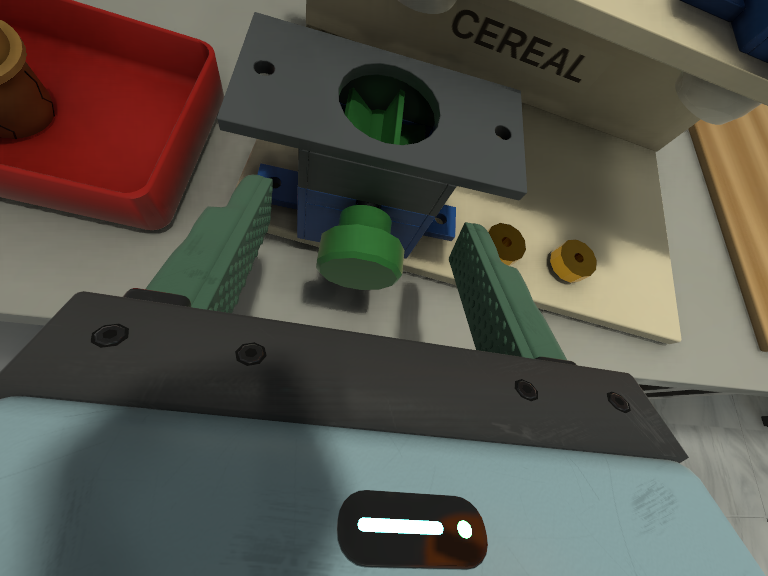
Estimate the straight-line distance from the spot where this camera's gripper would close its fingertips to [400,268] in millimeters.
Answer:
24

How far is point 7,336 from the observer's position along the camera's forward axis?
311 millimetres

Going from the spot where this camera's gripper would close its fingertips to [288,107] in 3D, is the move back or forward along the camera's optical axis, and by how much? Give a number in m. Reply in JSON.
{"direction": "back", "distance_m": 0.018}

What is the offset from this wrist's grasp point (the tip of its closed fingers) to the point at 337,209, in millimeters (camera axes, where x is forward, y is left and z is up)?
(20, 15, 10)

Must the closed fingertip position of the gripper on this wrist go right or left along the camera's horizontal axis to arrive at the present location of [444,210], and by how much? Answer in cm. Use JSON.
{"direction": "right", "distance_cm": 4.4}

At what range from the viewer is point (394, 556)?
41mm

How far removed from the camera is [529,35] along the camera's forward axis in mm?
237

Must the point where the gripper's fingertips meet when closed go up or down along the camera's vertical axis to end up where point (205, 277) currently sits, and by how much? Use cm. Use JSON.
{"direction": "down", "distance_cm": 2.5}

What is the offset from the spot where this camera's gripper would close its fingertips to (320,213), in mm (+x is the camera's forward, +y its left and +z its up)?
(24, 24, 9)

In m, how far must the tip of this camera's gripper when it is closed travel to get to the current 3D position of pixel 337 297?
0.068

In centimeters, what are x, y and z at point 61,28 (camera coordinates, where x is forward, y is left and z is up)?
(20.6, 18.6, 15.0)

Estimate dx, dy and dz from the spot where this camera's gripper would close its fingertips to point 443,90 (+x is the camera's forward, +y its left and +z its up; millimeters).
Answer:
(4, -32, 58)

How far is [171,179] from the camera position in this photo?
18.4cm

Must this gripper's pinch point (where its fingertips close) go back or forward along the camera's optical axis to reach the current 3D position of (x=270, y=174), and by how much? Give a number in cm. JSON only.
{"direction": "forward", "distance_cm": 5.3}

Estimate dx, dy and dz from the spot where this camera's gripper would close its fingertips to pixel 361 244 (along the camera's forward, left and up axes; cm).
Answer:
(-1.0, 0.2, -1.1)

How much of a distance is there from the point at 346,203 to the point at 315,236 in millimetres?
39

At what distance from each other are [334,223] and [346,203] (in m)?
0.020

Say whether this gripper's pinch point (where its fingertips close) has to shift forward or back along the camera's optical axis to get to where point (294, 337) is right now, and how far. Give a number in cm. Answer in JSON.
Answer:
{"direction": "back", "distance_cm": 8.7}

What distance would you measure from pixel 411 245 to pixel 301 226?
59 millimetres

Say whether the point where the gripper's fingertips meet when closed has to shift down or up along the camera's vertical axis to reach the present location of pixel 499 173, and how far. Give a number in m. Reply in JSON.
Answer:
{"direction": "up", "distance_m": 0.019}
